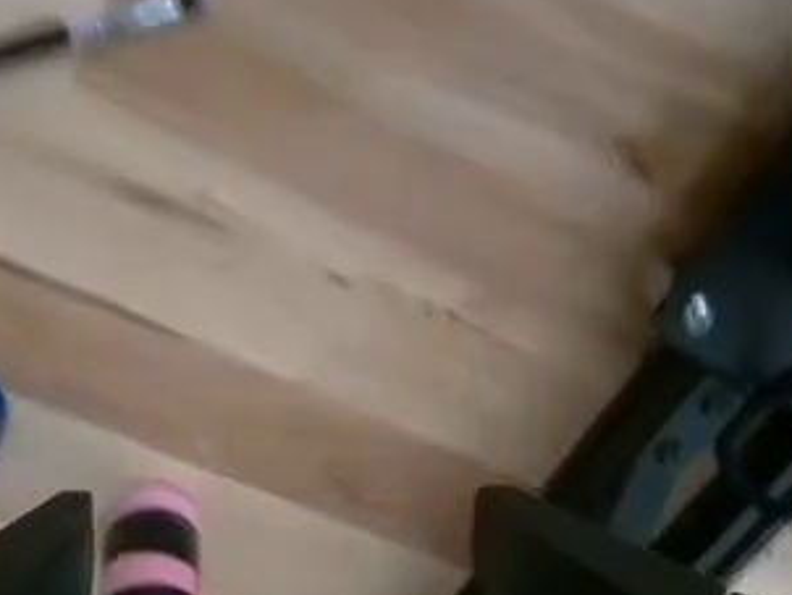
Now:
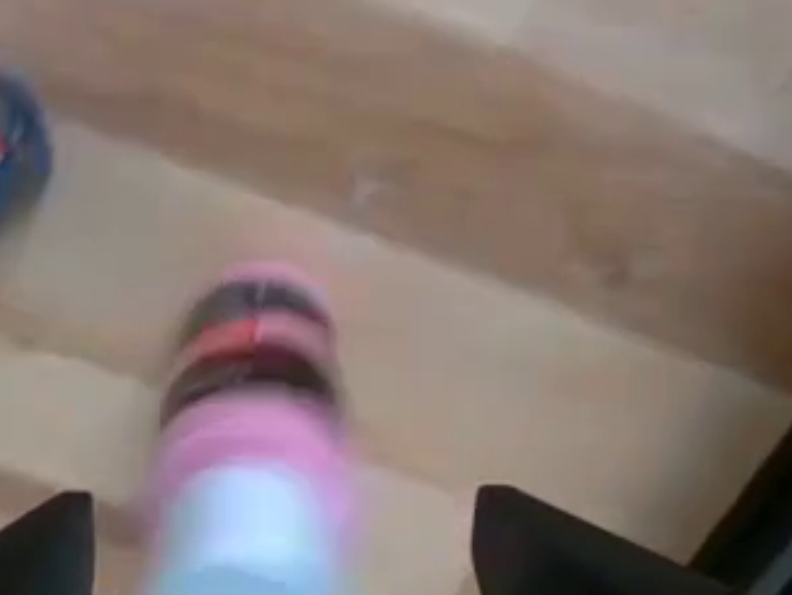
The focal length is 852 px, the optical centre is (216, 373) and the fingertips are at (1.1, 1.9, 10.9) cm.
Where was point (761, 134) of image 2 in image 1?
[439, 434]
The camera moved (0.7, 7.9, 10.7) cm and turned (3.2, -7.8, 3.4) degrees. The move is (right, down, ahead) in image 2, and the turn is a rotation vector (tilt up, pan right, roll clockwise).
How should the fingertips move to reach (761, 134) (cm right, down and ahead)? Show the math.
Match in image 1: (439, 434)
Lens distortion: small
Without the rotation = (439, 434) rotated by (-3.2, 7.8, -3.4) degrees = (575, 469)
Shift in y = 469 - 134 = 335 px
Pixels from centre = 469 - 373 = 96 px
Depth = (focal length · move down - pixels from centre · move ahead) / shift = (852 · 7.9 - 96 · 10.7) / 335 = (6730.8 - 1027.2) / 335 = 5703.6 / 335 = 17.0 cm
Right of the camera = (x - centre x) · depth / focal length = (761 - 216) · 17.0 / 852 = 10.9 cm
Down from the camera = (y - centre y) · depth / focal length = (134 - 373) · 17.0 / 852 = -4.8 cm
Offset = (right, down, depth) - fingertips = (10.9, -4.8, 17.0) - (1.1, 1.9, 10.9) = (9.8, -6.7, 6.1) cm
Is that point where the fingertips would close? no
